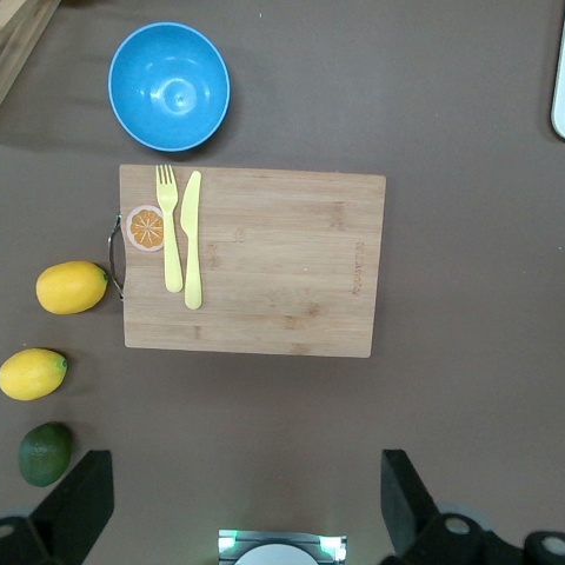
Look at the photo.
1. lateral offset of the bamboo cutting board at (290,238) from the gripper fingers? Roughly is fine. Spell it out.
right one inch
2. pointing at the yellow knife at (191,203): required horizontal and vertical move
Roughly is fine. Spell it out.
left four inches, then up five inches
3. Going 7 inches along the direction the fingers point: short of the yellow knife at (191,203) still? (yes/no)
yes
